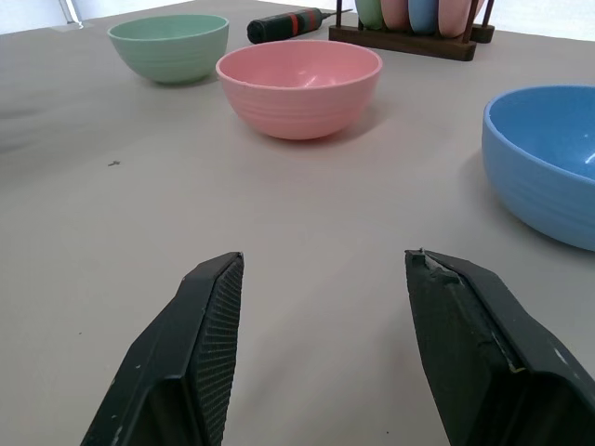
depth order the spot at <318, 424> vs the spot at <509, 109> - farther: the spot at <509, 109>
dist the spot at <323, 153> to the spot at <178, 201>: 119 millimeters
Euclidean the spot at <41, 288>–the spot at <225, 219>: 105 millimeters
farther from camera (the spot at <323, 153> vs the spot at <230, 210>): the spot at <323, 153>
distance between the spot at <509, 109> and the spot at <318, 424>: 219 millimeters
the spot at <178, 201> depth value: 249 millimeters
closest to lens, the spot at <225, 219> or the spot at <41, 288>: the spot at <41, 288>
